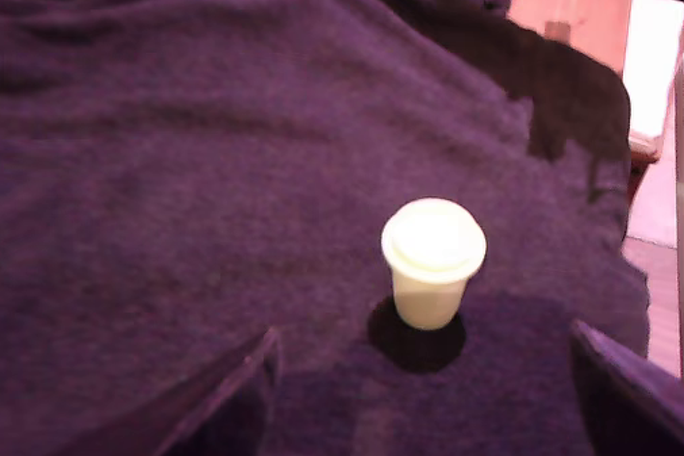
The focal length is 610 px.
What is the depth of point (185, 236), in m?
0.258
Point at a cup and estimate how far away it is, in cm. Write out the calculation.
Pixel: (434, 244)
Edge pixels: (422, 199), (451, 316)
Span in pixels = √((451 - 422)² + (316 - 199)²) = 121 px
True span ≈ 4.5 cm
Depth = focal length × true span / span in pixels = 610 × 4.5 / 121 = 22.7 cm
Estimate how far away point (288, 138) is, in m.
0.307
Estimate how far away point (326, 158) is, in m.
0.300
